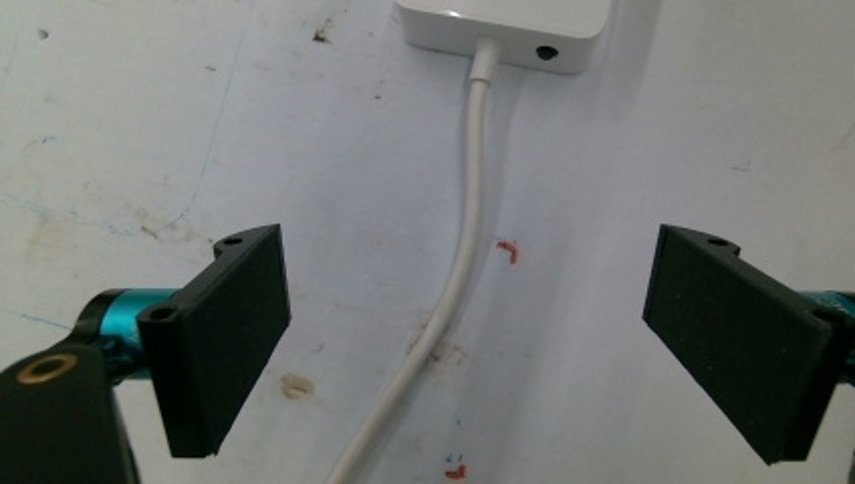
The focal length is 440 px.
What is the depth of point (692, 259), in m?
0.09
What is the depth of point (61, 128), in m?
0.23
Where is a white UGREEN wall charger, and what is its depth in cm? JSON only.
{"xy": [547, 31], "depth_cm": 16.6}
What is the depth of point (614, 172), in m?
0.19
